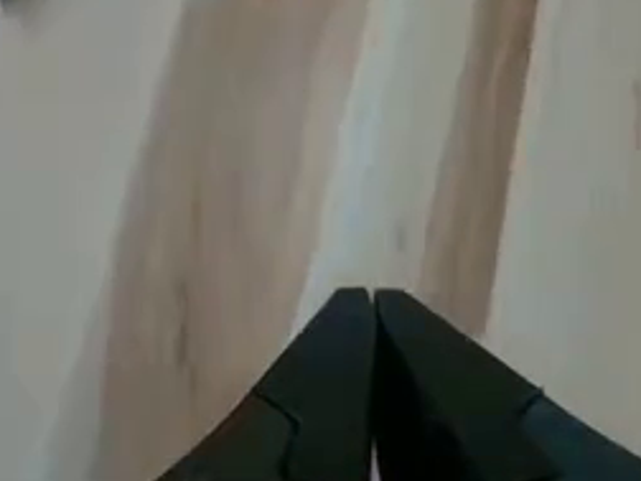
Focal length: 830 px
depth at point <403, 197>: 20 cm.
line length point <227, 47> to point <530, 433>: 15 cm.
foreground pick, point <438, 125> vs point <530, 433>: Point <530, 433>.
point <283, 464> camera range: 6 cm.
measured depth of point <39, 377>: 17 cm.
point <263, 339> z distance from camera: 18 cm.
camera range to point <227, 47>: 19 cm.
